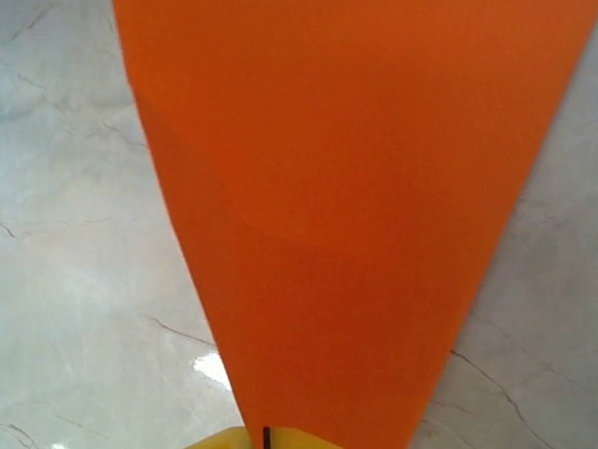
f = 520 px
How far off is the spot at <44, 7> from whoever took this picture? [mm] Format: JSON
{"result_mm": 169}
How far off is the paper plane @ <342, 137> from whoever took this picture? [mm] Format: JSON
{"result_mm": 121}
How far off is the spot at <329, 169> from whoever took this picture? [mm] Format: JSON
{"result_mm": 122}
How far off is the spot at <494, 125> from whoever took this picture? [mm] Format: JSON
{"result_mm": 106}
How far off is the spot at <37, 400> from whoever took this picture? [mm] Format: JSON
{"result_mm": 164}
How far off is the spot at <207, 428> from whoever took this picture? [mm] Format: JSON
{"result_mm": 134}
